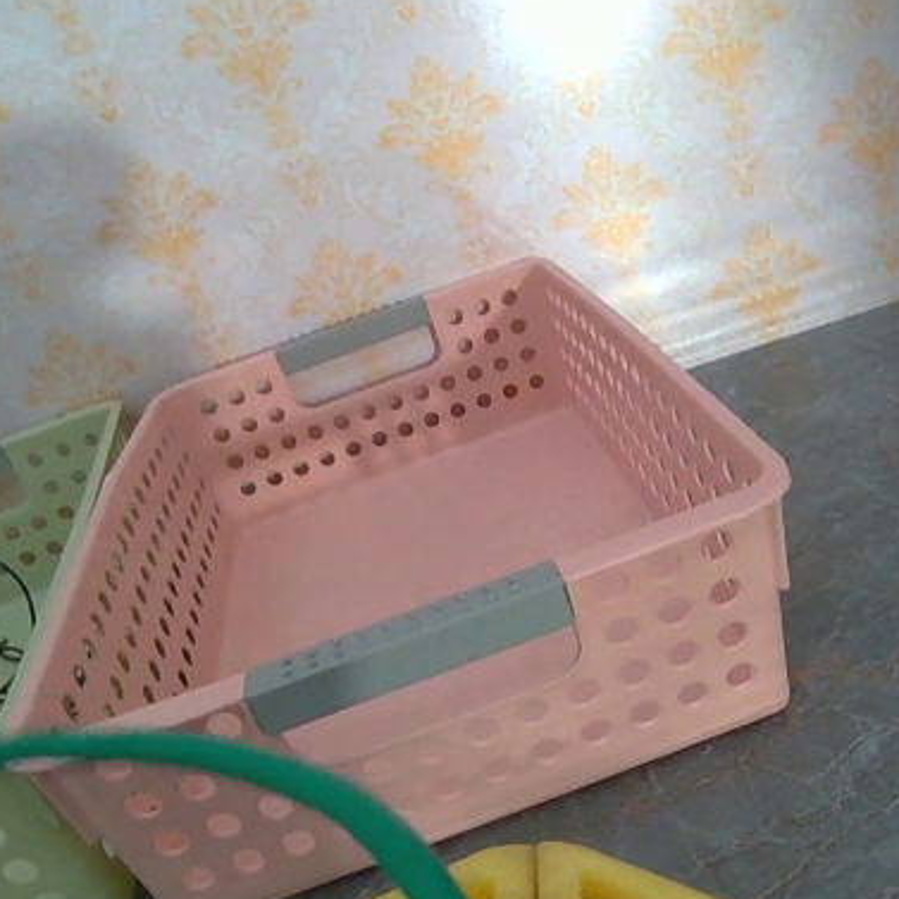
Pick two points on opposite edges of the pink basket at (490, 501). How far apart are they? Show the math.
Physical size ≈ 20.6 cm
Edges: (13, 721), (762, 443)
Size in pixels = sqrt((762 - 13)^2 + (721 - 443)^2) = 799 px
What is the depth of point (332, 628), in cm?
38.5
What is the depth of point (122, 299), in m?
0.46
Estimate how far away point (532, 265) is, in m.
0.47
